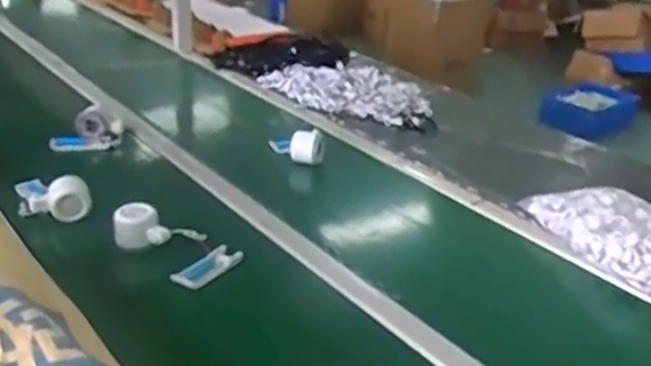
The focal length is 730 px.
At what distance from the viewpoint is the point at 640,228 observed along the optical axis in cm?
107.5

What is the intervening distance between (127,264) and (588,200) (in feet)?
2.516

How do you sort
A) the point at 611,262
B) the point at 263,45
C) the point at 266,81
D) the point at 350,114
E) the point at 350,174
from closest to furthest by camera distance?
the point at 611,262
the point at 350,174
the point at 350,114
the point at 266,81
the point at 263,45

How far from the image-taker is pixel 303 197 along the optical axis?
1571mm

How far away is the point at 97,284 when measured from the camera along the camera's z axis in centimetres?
122.5

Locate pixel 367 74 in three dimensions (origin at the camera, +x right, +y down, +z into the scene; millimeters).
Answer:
(112, -287, 1917)

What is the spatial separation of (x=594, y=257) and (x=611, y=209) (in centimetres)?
11.5

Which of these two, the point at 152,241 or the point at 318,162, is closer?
the point at 152,241

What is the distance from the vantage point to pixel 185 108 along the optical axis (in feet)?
8.676

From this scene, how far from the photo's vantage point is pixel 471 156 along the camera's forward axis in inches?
63.04

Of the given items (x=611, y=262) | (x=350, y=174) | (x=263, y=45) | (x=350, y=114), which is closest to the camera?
(x=611, y=262)

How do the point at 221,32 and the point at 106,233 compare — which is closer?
the point at 106,233

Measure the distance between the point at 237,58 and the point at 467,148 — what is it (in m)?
0.893

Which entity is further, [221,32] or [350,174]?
[221,32]

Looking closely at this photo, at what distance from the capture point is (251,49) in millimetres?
2263

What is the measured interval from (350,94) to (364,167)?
1.316ft

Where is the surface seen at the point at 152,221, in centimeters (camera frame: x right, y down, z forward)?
(-25.9, 5.7, 110.7)

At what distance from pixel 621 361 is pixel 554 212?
0.323m

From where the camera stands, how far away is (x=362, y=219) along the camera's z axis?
146.5cm

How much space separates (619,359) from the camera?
0.938 meters

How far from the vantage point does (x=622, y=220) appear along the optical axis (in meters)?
1.114

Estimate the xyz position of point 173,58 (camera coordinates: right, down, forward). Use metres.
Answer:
(-0.471, -0.385, 2.271)

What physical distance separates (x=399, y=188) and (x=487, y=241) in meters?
0.263
